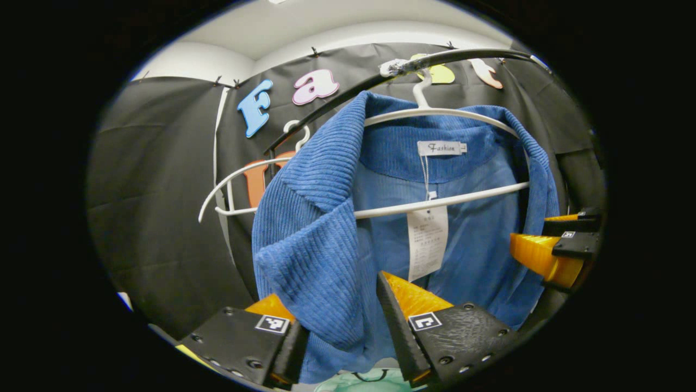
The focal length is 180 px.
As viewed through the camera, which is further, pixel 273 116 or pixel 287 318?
pixel 273 116

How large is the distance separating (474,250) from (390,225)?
0.356ft

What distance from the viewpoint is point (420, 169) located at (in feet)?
0.46

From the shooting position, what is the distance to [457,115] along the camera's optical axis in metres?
0.12

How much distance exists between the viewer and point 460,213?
5.57 inches

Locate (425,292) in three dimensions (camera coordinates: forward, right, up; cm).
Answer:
(8.7, 4.9, -6.6)

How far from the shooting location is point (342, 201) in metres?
0.10

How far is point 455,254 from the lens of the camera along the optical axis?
15.0 centimetres

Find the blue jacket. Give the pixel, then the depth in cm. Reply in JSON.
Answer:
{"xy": [321, 256], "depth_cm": 8.7}

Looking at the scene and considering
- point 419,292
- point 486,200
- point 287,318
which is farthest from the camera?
point 486,200

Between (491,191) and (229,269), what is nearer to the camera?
(491,191)

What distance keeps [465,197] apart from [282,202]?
14.6 centimetres

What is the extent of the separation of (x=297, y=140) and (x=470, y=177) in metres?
0.62

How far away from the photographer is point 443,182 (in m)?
0.14

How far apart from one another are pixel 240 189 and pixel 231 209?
55.2 centimetres

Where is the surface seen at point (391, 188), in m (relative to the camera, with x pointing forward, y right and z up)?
(0.146, 0.038, 0.011)

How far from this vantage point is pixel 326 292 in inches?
3.14

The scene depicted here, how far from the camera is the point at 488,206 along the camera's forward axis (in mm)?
134
